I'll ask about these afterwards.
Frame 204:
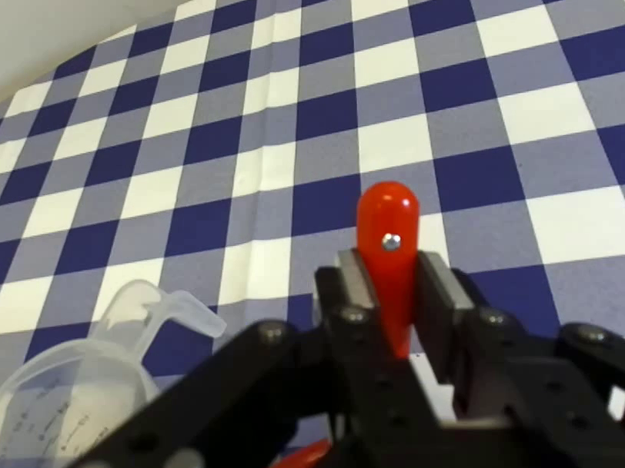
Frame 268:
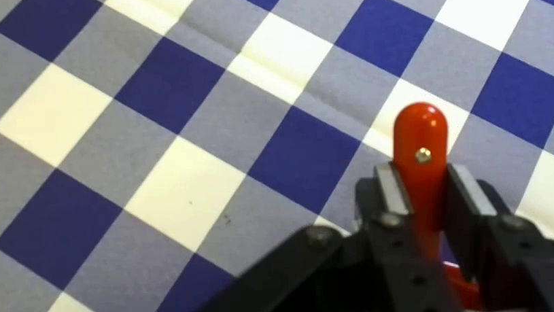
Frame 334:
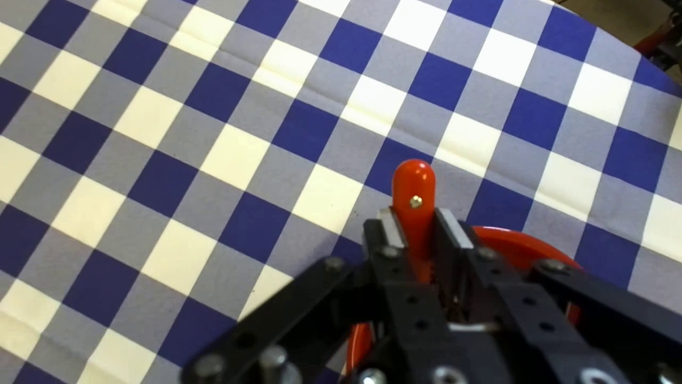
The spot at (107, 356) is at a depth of 0.279m.
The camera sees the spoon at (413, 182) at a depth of 0.160m.
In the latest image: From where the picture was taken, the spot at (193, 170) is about 0.313m away.
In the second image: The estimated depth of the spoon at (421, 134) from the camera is 0.155m.
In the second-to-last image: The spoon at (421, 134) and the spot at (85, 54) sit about 0.201m from each other.
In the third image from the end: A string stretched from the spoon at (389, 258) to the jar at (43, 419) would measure 0.171m.
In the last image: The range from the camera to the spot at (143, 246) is 0.298m.
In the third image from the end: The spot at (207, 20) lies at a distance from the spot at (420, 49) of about 0.228m.
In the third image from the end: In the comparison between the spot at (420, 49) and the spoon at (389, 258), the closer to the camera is the spoon at (389, 258).
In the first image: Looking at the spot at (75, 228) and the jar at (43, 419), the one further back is the spot at (75, 228).
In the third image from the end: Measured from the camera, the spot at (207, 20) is 0.534m away.
